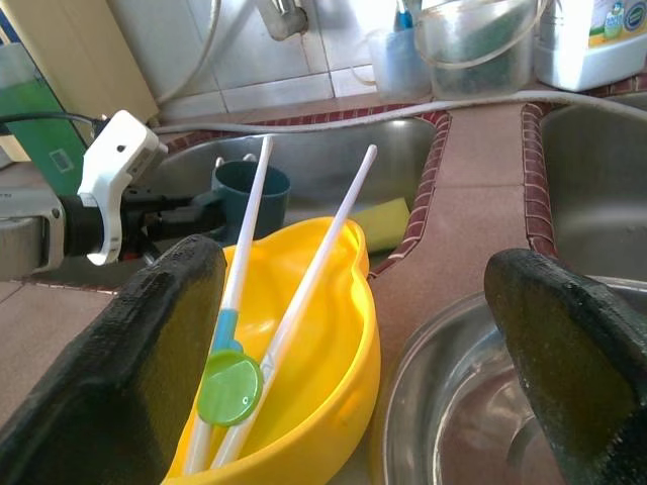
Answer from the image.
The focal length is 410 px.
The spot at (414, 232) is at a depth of 10.6in.
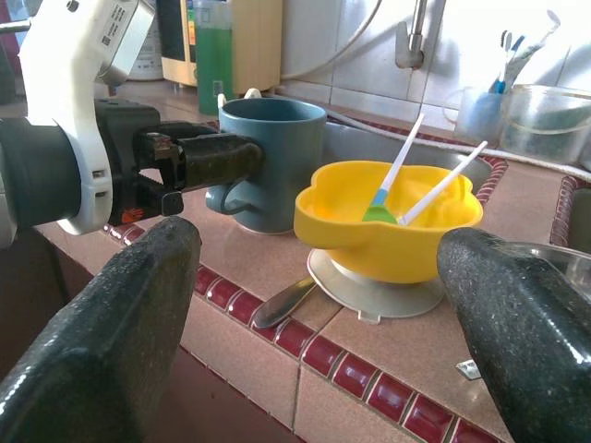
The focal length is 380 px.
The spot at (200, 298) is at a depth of 9.4in.
